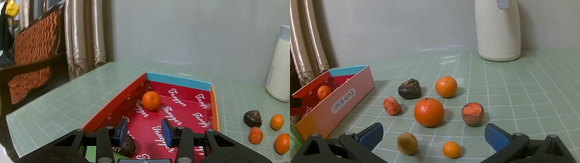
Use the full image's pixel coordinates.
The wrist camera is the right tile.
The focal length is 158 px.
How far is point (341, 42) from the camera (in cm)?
66.4
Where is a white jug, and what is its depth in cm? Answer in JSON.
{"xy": [498, 15], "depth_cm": 32.8}
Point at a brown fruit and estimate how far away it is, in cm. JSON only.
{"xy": [407, 143], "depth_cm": 16.5}
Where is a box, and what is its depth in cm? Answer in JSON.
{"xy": [340, 102], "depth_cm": 25.8}
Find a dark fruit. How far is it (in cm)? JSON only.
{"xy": [409, 88], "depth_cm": 28.6}
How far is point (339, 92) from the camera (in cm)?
25.4
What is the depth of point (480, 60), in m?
0.42
